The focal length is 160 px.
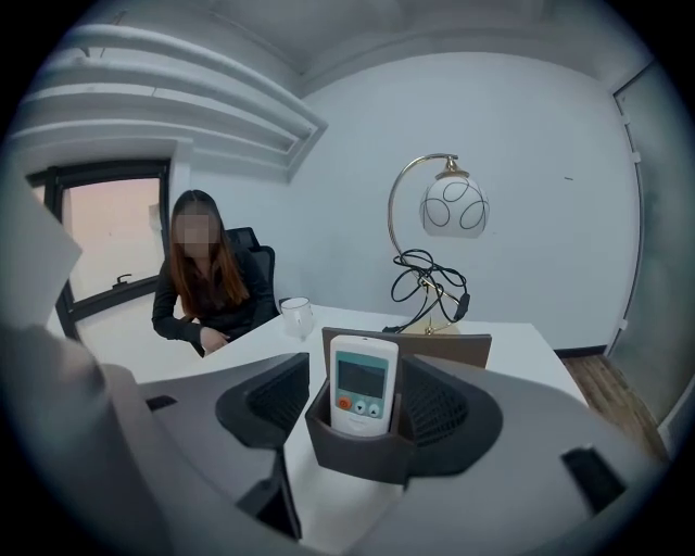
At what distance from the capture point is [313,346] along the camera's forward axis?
0.381 metres

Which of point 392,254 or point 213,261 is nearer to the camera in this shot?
point 213,261

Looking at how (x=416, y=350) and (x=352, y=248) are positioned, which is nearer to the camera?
(x=416, y=350)

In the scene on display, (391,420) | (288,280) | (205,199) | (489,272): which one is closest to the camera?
(391,420)

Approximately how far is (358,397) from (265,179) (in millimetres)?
1636

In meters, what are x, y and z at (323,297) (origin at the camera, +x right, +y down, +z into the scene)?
(-0.262, 0.195, 1.551)

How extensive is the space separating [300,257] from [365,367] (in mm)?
1556

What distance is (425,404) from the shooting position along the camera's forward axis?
6.6cm

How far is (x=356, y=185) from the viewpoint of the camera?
3.736 feet

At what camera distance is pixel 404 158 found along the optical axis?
939 millimetres

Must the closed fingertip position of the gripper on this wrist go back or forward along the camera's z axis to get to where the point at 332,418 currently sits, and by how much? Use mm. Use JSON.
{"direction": "forward", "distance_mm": 24}

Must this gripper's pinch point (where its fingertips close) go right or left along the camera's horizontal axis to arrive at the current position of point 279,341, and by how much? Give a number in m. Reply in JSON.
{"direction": "left", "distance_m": 0.184}

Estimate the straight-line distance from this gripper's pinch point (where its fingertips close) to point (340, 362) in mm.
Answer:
30

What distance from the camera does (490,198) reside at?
30.37 inches

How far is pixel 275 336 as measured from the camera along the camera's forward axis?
1.426 ft

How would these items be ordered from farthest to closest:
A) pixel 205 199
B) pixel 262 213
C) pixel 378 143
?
pixel 262 213
pixel 378 143
pixel 205 199

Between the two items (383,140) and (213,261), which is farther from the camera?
(383,140)

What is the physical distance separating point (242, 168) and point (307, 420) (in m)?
1.575

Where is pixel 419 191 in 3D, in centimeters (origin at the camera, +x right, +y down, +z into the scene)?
(45.2, -55.6, 96.1)

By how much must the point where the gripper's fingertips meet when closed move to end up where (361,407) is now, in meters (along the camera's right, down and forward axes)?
(0.016, 0.063, 0.017)

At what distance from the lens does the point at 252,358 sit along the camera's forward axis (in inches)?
13.20

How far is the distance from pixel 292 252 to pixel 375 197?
94.3 centimetres

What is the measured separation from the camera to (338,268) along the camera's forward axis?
1.392m

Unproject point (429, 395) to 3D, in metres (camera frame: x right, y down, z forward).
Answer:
(0.037, 0.056, 0.063)

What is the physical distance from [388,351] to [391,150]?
1.279m

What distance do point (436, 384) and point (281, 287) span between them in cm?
160.0

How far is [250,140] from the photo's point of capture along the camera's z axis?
101.8cm
